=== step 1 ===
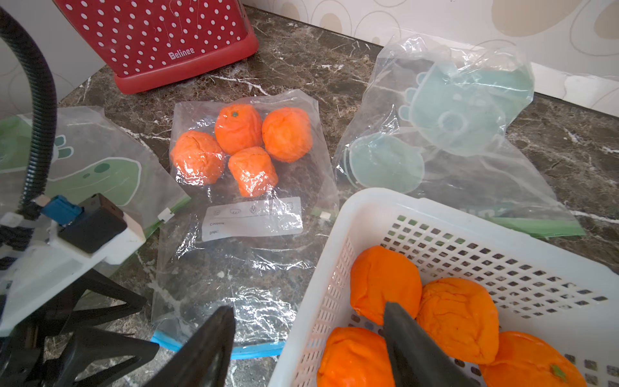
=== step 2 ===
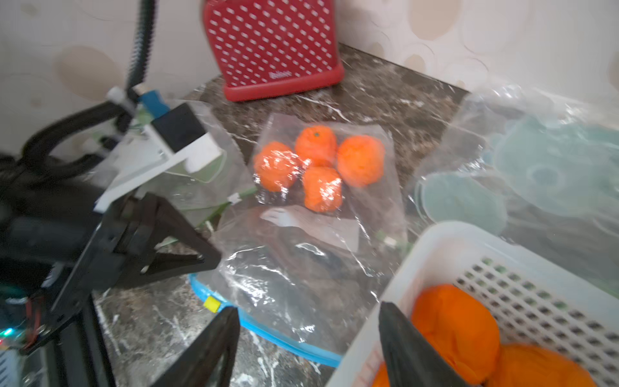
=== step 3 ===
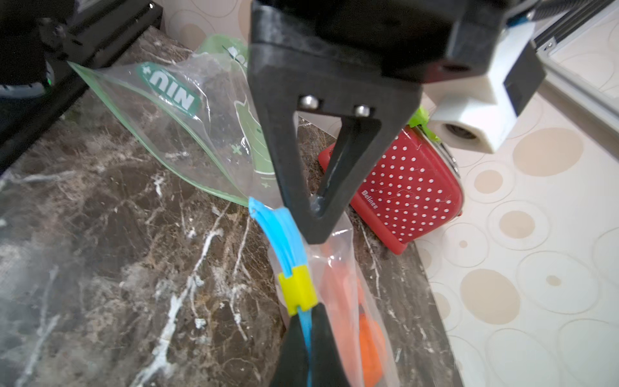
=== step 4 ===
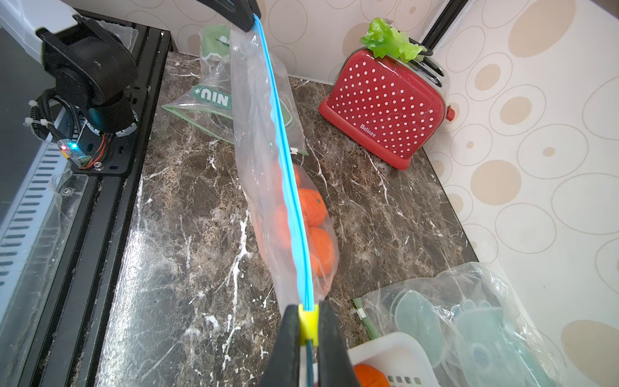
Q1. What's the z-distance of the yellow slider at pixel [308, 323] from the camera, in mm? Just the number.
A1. 84

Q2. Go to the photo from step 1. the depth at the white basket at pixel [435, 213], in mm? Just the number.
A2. 191

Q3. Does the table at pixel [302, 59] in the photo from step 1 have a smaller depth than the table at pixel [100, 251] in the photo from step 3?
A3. no

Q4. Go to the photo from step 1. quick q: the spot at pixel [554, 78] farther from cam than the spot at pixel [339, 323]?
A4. yes

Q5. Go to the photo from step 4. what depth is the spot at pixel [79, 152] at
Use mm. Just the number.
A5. 331

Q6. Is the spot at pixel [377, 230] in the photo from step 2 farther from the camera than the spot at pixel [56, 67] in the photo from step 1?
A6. no

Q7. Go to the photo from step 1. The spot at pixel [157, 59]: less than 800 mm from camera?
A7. yes

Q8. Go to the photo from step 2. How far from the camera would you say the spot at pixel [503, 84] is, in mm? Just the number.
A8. 430

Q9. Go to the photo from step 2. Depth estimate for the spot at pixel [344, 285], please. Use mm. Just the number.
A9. 281

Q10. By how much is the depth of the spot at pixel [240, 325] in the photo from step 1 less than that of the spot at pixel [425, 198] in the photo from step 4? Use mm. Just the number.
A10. 310

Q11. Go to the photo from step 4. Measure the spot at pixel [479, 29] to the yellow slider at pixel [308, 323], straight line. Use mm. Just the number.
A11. 792

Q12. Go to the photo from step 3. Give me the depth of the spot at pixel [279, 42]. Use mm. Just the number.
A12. 65

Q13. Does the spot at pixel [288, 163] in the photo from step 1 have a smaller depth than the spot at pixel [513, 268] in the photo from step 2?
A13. no

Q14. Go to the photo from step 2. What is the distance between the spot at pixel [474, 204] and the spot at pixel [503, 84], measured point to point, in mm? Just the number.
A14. 289

